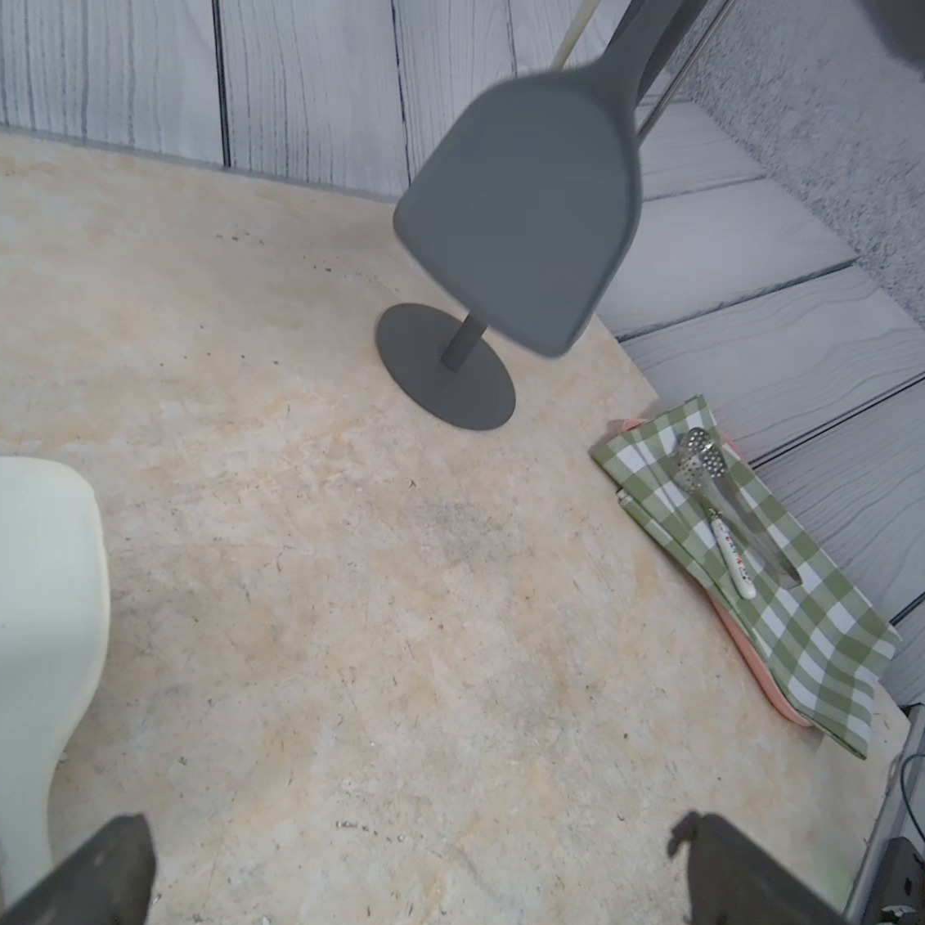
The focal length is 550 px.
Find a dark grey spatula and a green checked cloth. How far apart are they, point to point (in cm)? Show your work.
Dark grey spatula: at (515, 216), depth ≈ 25.9 cm
Green checked cloth: at (826, 642), depth ≈ 53.2 cm
Difference across the image ≈ 43.3 cm
Depth difference = 53.2 − 25.9 = 27.3 cm
Straight-line distance = √(difference across the image² + depth difference²) = √(43.3² + 27.3²) = 51.2 cm
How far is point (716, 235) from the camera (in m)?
0.628
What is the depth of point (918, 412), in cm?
53.6
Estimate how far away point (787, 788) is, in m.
0.411
